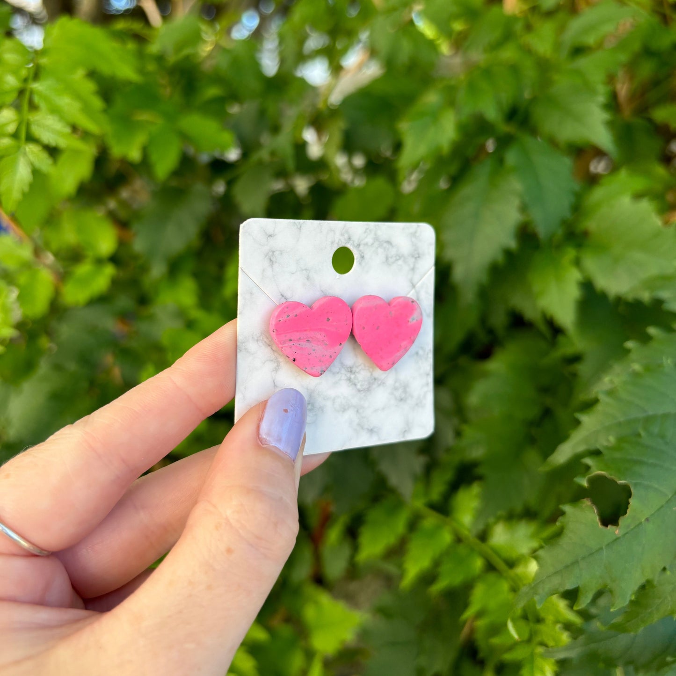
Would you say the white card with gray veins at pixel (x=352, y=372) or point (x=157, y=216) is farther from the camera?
Point (x=157, y=216), by depth.
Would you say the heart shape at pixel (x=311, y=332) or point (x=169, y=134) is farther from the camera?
Point (x=169, y=134), by depth.
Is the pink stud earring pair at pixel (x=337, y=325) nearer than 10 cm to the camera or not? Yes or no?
No
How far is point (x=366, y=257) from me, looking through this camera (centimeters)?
Looks like 17.6 cm.
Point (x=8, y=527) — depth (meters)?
Roughly 0.152 m from the viewpoint.
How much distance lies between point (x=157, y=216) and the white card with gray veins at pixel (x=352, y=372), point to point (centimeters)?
Close to 10.5 cm.
